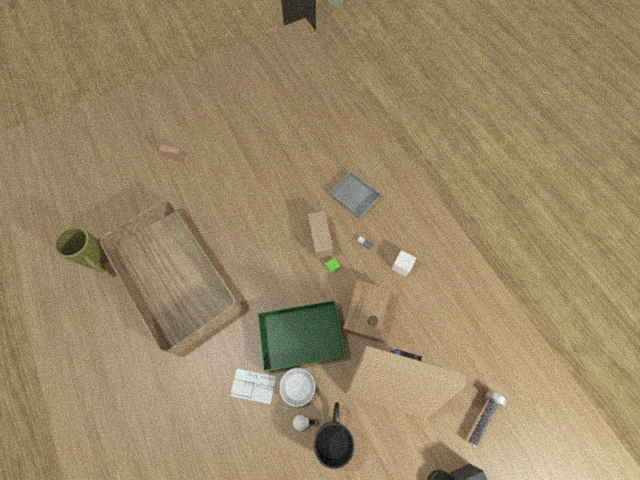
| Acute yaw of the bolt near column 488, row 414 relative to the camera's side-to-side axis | 53 deg |
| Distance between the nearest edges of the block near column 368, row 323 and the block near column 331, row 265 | 5.5 cm |
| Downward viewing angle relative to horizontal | 68 deg |
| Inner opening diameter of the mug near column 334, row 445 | 6.9 cm |
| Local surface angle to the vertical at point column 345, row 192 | 90 deg |
